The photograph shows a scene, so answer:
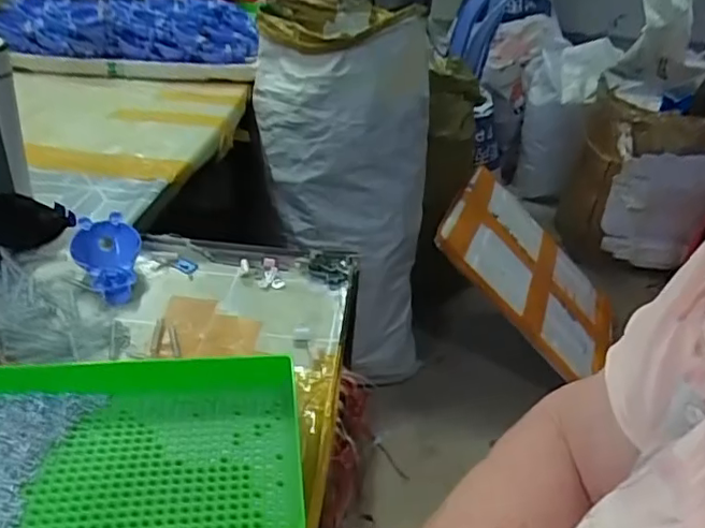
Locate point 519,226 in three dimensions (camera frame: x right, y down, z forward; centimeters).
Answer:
(43.8, -9.7, 161.8)

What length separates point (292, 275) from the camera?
60.3cm

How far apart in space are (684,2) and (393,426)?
1.133 m

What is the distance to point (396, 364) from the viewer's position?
147.3 cm

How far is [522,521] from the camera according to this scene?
12.13 inches

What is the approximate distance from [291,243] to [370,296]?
0.677 ft

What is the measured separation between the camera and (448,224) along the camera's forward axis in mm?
1363

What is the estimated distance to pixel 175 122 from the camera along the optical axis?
1.037 m

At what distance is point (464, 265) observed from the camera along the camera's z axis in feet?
4.477

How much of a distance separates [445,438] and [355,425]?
82.2 cm

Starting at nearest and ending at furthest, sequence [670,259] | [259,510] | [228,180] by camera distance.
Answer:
[259,510] → [228,180] → [670,259]

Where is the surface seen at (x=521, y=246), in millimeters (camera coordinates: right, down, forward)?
(435, -46, 1586)

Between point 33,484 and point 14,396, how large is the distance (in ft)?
0.243

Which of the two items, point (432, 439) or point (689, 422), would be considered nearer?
point (689, 422)

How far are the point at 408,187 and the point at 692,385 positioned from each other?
1.099 metres

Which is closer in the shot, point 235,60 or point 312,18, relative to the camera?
point 235,60

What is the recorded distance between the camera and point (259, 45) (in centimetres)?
115.3

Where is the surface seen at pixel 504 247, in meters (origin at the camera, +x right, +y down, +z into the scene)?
(0.371, -0.041, 1.505)

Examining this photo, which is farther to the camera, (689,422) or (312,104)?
(312,104)

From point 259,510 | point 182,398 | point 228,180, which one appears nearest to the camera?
point 259,510

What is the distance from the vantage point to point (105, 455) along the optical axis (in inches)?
15.45

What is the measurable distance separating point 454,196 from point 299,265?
37.27 inches

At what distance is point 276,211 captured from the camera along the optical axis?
1224 millimetres
